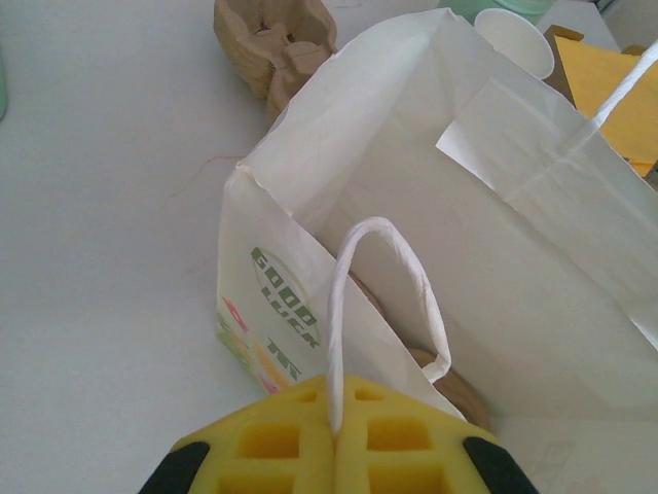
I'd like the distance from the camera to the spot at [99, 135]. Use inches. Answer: 14.6 in
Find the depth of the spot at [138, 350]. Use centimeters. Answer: 31.5 cm
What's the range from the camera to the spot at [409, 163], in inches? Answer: 8.4 in
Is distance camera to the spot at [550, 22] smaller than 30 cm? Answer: no
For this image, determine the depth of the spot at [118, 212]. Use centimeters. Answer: 35.0 cm
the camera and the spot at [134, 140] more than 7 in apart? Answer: yes
